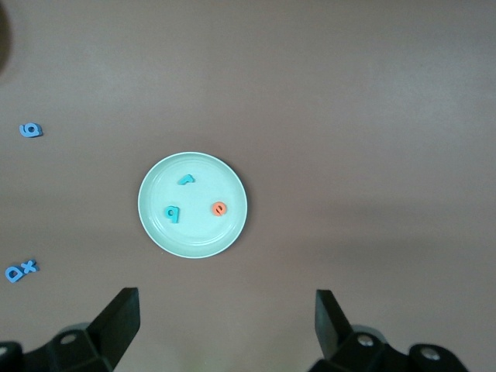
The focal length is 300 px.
Q1. Planning a pinch grasp on the blue plate: how wide is it?
A1. 0.198 m

Q2. What distance is the blue plate from the camera at?
A2. 0.560 m

